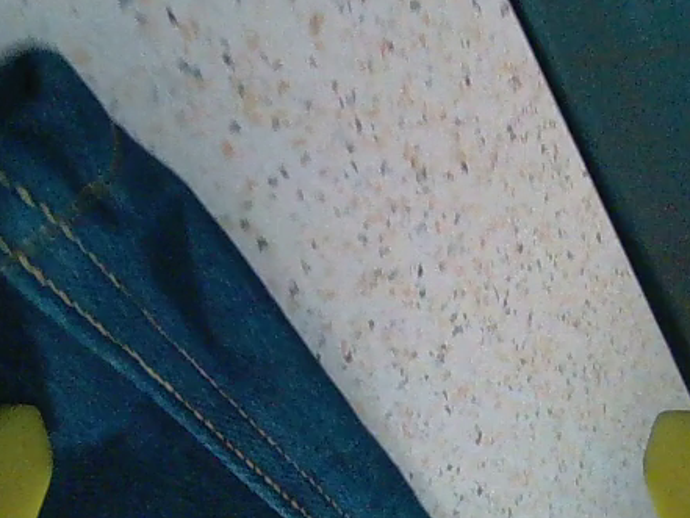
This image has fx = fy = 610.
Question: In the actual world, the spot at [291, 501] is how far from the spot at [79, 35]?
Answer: I'd say 4.1 inches.

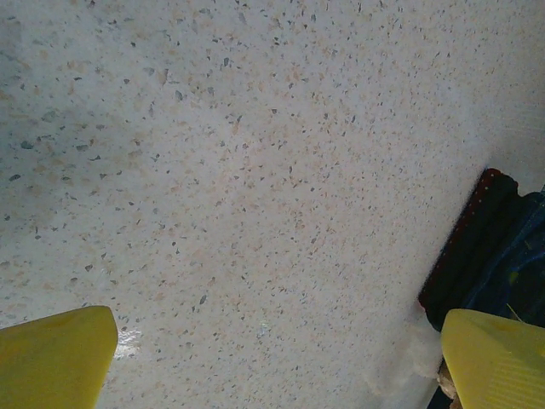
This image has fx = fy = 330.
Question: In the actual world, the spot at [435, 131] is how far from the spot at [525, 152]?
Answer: I'd say 13.2 inches.

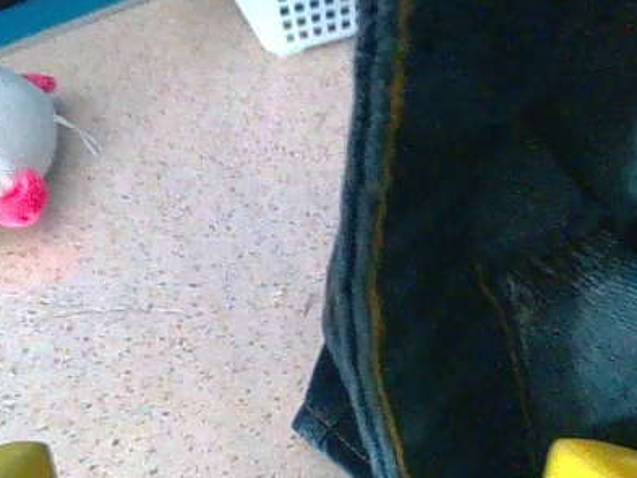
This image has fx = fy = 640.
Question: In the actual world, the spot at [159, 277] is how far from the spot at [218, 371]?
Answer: I'd say 2.9 inches.

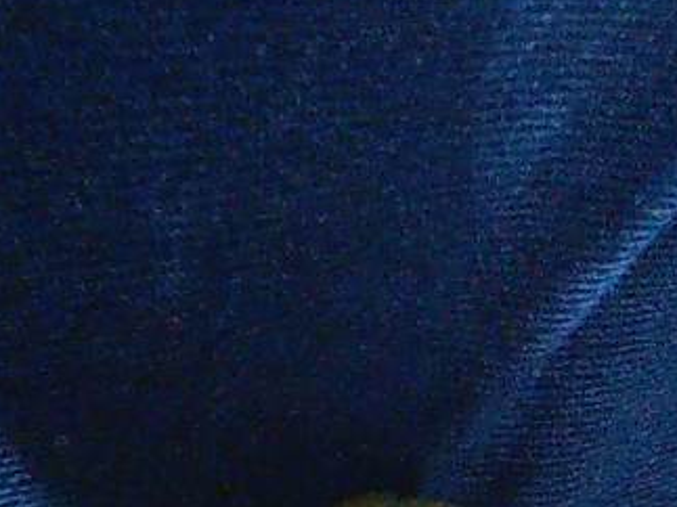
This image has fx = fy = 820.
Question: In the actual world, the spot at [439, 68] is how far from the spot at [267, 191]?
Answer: I'd say 0.7 inches.

